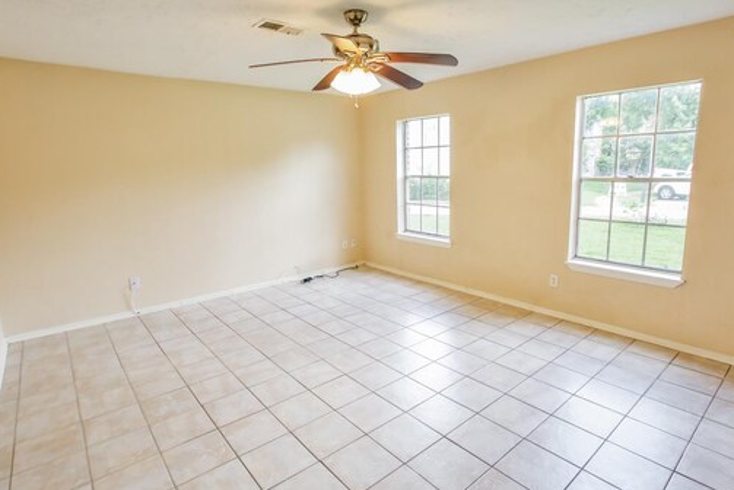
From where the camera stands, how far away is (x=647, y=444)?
2.22m

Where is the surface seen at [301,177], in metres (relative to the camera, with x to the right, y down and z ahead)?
(-0.84, -0.88, 5.31)

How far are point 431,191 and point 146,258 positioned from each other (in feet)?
10.9

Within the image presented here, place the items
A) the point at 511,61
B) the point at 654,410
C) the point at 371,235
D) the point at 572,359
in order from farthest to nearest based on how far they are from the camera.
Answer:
the point at 371,235, the point at 511,61, the point at 572,359, the point at 654,410

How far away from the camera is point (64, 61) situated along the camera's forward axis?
139 inches

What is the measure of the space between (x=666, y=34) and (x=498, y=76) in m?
1.42

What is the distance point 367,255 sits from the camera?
616cm

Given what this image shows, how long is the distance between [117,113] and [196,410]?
2.95 metres

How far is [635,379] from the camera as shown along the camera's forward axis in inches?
111

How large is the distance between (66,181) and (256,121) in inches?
77.4

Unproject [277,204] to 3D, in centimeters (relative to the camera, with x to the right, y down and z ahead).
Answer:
(-111, -51, 515)

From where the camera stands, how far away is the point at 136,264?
4231mm

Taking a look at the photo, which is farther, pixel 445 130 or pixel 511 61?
pixel 445 130

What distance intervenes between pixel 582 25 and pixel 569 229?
1711mm

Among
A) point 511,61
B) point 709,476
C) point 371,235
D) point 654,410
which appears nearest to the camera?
point 709,476

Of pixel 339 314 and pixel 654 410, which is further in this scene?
pixel 339 314

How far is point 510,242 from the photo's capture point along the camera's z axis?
4243 mm

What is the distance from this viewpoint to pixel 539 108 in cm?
377

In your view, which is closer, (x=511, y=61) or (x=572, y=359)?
(x=572, y=359)

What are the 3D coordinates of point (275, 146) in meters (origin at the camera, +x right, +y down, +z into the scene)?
(-1.12, -1.21, 5.01)

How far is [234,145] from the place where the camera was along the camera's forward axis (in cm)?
469

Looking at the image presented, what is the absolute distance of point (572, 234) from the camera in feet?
12.3

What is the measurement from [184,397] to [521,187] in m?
3.42
